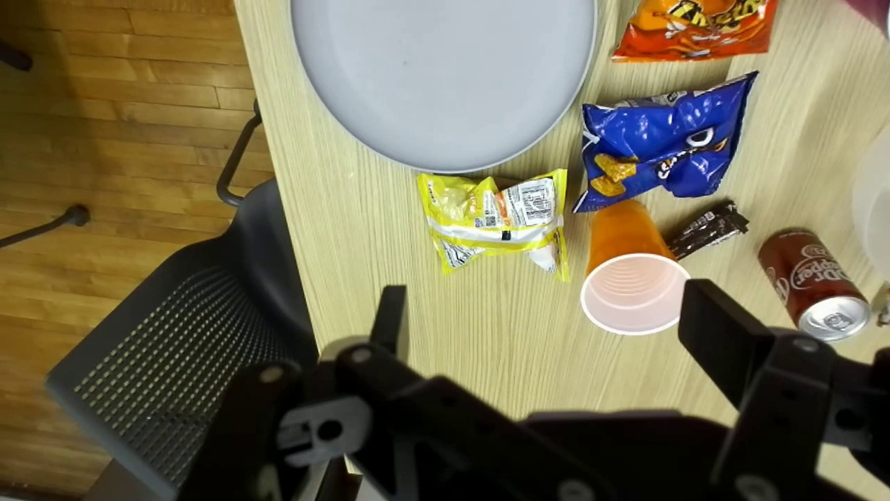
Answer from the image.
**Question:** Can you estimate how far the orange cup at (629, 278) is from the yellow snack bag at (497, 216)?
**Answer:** Straight line: 14.3 centimetres.

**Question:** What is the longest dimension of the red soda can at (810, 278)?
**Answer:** It's 11.3 centimetres long.

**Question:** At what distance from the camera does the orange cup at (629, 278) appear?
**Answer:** The camera is 50.0 centimetres from the orange cup at (629, 278).

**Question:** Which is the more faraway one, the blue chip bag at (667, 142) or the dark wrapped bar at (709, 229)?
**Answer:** The dark wrapped bar, it's more distant.

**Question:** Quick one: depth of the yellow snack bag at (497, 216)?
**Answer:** Approximately 49.9 centimetres.

